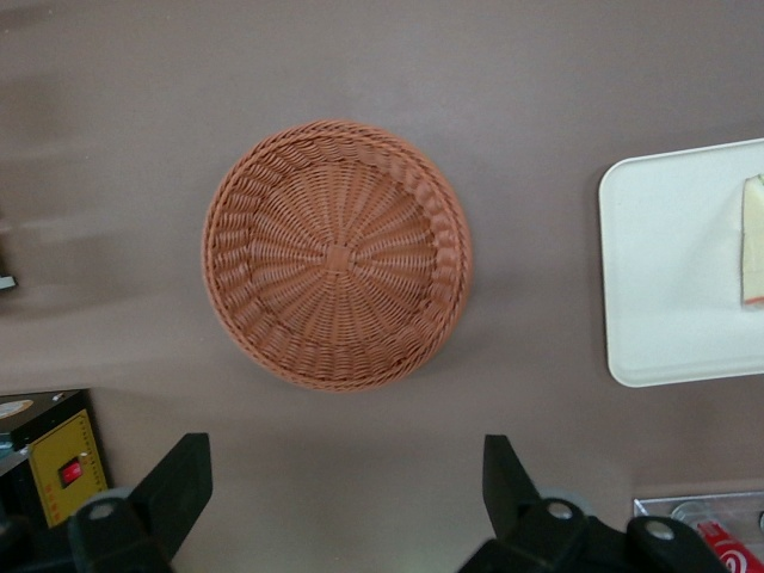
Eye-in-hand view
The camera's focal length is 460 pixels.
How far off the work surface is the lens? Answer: The camera is at 54.3 cm.
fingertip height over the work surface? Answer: The tips are 39.5 cm up.
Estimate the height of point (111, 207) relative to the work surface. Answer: Its height is 0.0 cm.
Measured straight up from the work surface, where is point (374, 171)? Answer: Its height is 1.6 cm.
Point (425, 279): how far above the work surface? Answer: Its height is 1.7 cm.
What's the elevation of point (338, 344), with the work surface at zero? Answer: It's 1.6 cm up.
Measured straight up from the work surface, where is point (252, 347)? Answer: Its height is 5.2 cm.
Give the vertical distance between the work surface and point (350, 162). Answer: It's 1.7 cm up.
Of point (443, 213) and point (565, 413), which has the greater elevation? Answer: Point (443, 213) is higher.
